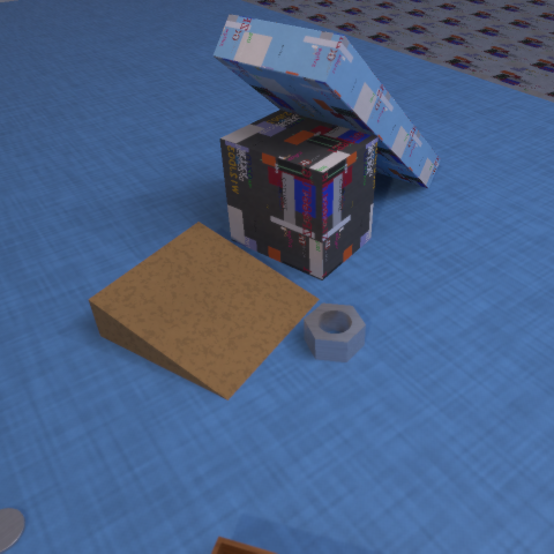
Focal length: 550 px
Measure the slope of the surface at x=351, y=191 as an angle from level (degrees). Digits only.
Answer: 90
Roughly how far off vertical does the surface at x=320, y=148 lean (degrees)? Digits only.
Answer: 90
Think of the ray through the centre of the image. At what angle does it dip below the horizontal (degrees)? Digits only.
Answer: 38
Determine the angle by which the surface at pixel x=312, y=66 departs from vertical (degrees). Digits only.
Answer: 40
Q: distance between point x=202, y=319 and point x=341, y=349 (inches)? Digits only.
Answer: 3
